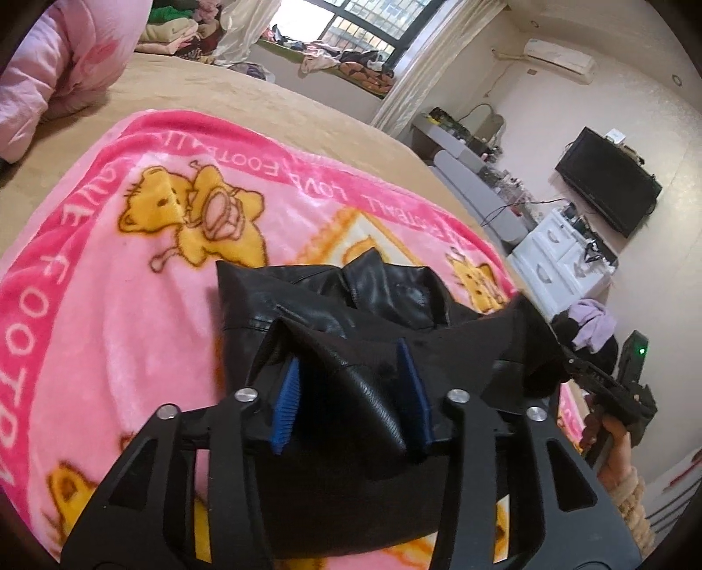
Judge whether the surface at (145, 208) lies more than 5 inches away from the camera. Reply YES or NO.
YES.
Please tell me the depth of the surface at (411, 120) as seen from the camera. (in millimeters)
Roughly 2522 millimeters from the viewpoint.
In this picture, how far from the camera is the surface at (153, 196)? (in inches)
Somewhere near 10.0 inches.
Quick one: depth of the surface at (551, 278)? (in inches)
Depth: 49.9 inches.
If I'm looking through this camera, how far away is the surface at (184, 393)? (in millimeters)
158 millimeters or so.
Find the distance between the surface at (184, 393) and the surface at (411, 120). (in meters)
That's roughly 3.076 meters.
